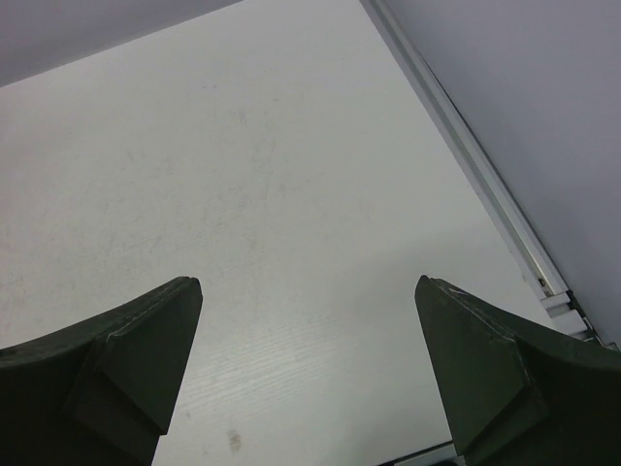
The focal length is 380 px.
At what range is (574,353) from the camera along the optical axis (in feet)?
0.241

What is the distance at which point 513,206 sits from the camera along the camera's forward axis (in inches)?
18.00

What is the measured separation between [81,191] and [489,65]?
21.52 inches

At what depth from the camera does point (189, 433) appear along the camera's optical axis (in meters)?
0.374

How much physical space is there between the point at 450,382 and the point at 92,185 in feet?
1.785

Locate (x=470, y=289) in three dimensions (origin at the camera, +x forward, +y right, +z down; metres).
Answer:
(0.391, 0.166, 0.059)

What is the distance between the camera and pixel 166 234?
18.65 inches

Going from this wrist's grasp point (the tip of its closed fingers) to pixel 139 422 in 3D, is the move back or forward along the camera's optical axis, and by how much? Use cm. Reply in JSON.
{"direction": "back", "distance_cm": 4.7}

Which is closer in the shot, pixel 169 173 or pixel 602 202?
pixel 602 202

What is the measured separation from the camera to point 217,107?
551 millimetres

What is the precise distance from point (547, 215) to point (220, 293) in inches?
14.76

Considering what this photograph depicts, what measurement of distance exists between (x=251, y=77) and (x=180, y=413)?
45.5 centimetres

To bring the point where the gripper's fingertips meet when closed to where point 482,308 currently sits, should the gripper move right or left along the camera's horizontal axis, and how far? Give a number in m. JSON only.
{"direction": "right", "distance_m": 0.052}

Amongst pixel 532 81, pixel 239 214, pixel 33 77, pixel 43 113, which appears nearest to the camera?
pixel 532 81

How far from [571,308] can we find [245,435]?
35.2 cm

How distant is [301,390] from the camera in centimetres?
37.5

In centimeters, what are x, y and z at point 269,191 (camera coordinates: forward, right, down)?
(47.7, -4.9, -5.0)

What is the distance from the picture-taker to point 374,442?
348mm

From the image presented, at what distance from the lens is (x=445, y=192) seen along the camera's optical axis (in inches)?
17.33

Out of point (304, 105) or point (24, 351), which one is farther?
point (304, 105)

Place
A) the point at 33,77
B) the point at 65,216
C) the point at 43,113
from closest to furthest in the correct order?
the point at 65,216 → the point at 43,113 → the point at 33,77

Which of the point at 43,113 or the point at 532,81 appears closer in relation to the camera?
the point at 532,81

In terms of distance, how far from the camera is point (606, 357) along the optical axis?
0.234ft

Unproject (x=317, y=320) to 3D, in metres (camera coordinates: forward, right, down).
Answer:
(0.401, 0.010, 0.093)

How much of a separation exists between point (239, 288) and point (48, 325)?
23.5 cm

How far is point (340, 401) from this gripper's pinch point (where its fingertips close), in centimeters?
26.3

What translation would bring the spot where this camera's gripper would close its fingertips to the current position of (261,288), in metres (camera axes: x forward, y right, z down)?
(0.276, -0.049, 0.044)
